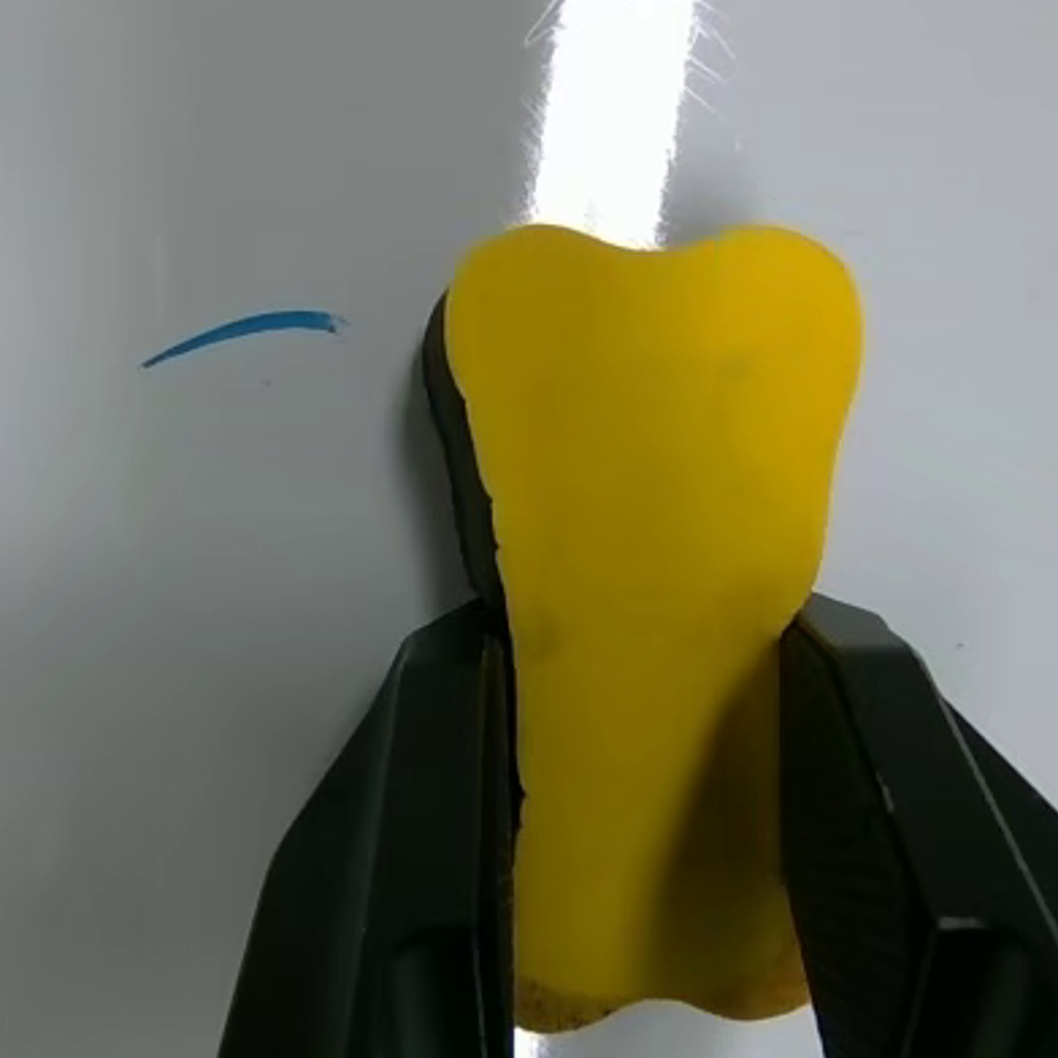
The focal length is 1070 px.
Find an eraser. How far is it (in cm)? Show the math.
Position in the image: (648, 675)
Edge pixels: (641, 250), (641, 999)
Size in the image = 999 - 250 = 749 px
Real size ≈ 6.3 cm
Depth = focal length · real size / size in the image = 1070 · 6.3 / 749 = 9.0 cm
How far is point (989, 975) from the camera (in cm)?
6.3
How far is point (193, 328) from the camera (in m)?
0.101
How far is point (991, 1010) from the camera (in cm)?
6.3
